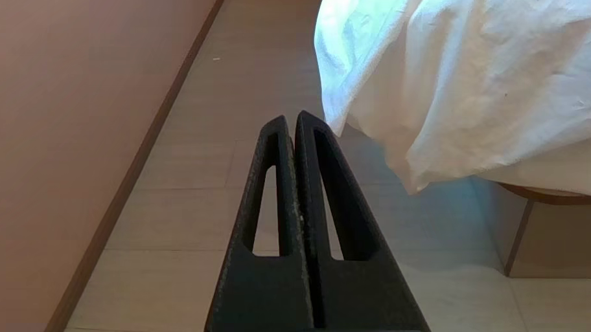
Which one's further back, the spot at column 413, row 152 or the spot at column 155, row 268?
The spot at column 155, row 268.

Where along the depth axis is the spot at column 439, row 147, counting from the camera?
Approx. 49.7 centimeters.

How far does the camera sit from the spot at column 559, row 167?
Approx. 57.0 centimeters.

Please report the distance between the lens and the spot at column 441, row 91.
Approx. 45.9 centimeters.

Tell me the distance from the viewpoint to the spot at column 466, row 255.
Approx. 87.4 centimeters.

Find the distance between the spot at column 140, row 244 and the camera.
Approx. 99.7 centimeters.

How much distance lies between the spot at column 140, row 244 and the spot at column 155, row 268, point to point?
Approx. 9.0 centimeters.

